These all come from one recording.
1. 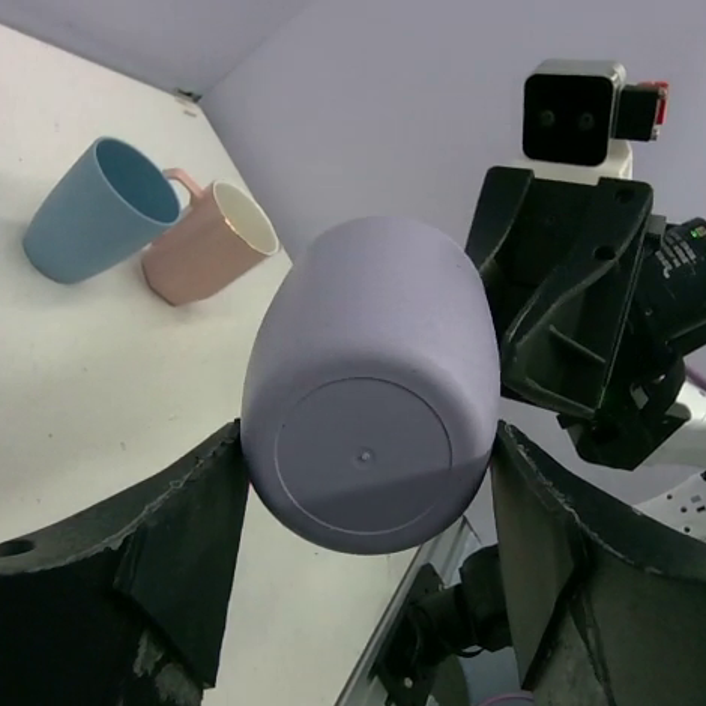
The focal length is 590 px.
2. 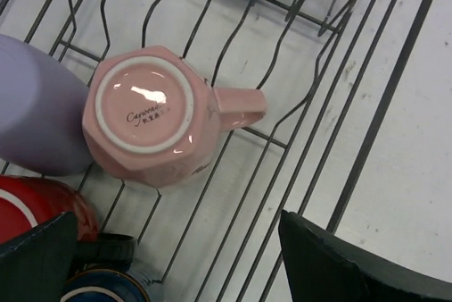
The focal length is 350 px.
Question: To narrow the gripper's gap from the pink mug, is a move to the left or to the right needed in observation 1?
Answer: left

